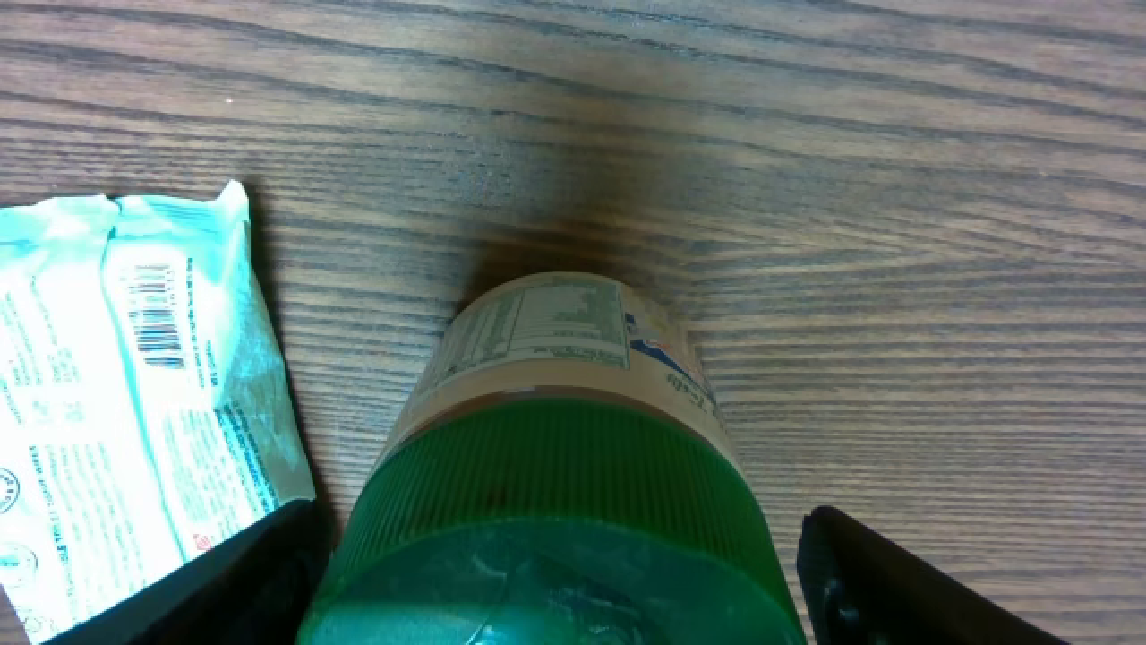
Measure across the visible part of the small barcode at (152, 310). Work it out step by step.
True span ~ 2.2 cm
Endpoints: (147, 266), (159, 366)
Span in the image = sqrt((159 - 147)**2 + (366 - 266)**2) = 101 px
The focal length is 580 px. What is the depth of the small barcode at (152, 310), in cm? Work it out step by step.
Depth = focal length * true span / span in the image = 580 * 2.2 / 101 = 12.6 cm
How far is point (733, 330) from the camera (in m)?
0.142
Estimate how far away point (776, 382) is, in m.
0.148
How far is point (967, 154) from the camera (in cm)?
12.6
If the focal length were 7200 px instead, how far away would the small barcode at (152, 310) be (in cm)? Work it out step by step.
Depth = focal length * true span / span in the image = 7200 * 2.2 / 101 = 156.8 cm
